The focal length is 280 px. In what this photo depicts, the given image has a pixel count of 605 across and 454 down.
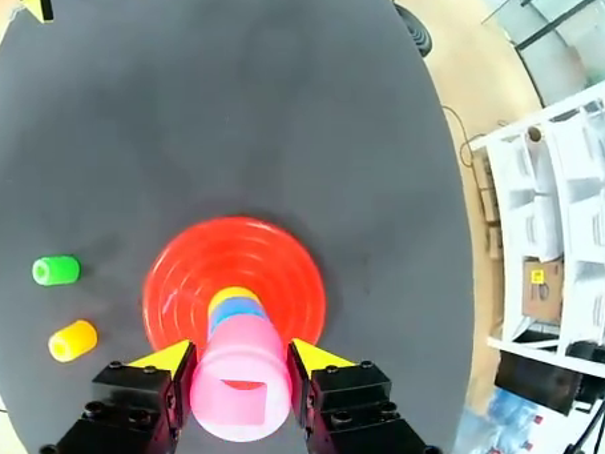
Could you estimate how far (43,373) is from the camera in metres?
0.182

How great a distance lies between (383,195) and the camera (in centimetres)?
30.2

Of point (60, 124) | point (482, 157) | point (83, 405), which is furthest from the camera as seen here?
point (482, 157)

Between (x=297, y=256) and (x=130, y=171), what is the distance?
18.3cm

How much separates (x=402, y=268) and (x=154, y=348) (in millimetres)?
266

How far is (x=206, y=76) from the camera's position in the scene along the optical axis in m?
0.265

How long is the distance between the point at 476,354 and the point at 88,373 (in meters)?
1.705

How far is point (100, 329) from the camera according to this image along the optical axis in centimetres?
21.2

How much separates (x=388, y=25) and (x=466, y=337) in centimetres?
46.3

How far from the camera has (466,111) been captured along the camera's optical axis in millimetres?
1369

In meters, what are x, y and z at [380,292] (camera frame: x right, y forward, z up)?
(0.086, 0.291, -0.068)

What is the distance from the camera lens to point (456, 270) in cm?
32.3

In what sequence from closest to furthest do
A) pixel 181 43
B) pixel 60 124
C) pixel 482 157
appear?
pixel 60 124 → pixel 181 43 → pixel 482 157

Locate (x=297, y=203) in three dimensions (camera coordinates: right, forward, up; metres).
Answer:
(-0.005, 0.276, 0.023)

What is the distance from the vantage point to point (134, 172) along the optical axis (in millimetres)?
238

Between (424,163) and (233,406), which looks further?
(424,163)

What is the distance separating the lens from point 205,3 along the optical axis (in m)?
0.273

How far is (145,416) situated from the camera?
0.051m

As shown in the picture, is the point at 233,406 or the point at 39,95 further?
the point at 39,95

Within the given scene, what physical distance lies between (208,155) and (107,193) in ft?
0.362

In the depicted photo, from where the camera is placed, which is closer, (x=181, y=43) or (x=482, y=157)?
(x=181, y=43)

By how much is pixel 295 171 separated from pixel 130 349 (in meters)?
0.245

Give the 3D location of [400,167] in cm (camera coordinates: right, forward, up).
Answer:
(11.7, 31.2, 7.0)
